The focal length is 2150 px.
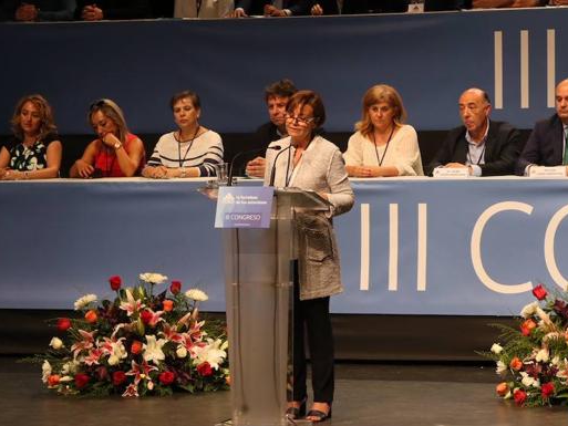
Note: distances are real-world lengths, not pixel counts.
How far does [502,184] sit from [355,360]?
4.47ft

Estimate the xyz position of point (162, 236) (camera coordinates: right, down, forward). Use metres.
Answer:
(-0.68, 0.13, 11.91)

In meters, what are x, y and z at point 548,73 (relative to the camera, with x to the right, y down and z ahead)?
(1.69, -0.89, 13.69)

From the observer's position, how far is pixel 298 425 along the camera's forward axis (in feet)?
28.8

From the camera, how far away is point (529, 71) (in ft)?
45.0

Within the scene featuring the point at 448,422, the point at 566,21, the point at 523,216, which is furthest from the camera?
the point at 566,21

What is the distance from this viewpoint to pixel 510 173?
12.7 m

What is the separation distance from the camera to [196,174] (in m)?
12.4

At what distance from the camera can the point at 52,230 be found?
12.1 meters

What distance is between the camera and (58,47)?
14887mm

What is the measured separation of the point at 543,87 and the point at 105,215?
326 centimetres

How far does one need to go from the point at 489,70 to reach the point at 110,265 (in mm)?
3236

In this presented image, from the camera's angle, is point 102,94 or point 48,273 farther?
point 102,94

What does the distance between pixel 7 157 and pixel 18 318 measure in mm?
1513

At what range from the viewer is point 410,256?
11.5 m

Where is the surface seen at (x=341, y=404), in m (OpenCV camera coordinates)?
(0.27, 0.88, 9.91)

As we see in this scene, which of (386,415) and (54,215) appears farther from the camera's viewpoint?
(54,215)

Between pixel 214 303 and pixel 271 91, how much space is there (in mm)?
1712

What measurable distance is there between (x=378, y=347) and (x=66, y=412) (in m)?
2.65

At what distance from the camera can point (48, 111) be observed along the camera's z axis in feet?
44.0

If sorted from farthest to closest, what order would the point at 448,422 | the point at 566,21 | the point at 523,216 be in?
1. the point at 566,21
2. the point at 523,216
3. the point at 448,422

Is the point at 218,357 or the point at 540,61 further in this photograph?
the point at 540,61

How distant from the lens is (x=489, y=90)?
45.7ft
